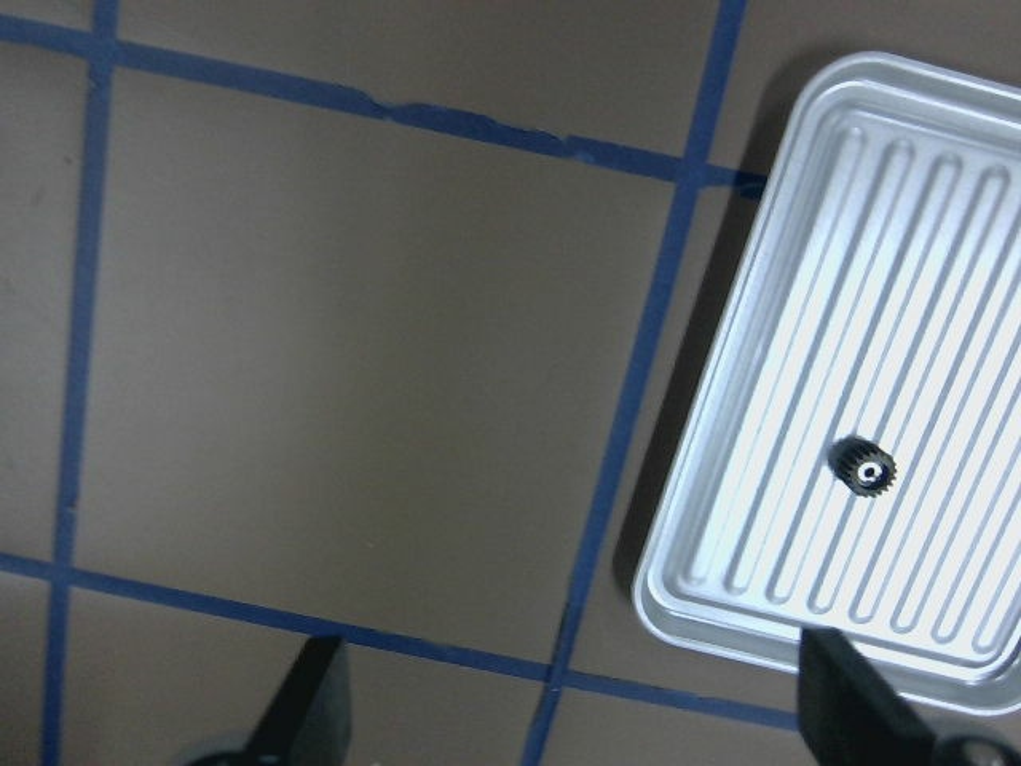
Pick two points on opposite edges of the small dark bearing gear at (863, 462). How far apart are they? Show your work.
Real size ≈ 2.0 cm
Opposite edges: (845, 482), (877, 447)
Apparent size = sqrt((877 - 845)^2 + (482 - 447)^2) = 47 px
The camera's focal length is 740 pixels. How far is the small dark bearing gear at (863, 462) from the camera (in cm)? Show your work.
Depth = focal length * real size / apparent size = 740 * 2.0 / 47 = 31.5 cm
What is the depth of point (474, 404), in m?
0.325
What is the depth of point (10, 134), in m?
0.302
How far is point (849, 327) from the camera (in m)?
0.307
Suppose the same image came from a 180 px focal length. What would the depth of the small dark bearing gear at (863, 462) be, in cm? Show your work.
Depth = focal length * real size / apparent size = 180 * 2.0 / 47 = 7.7 cm
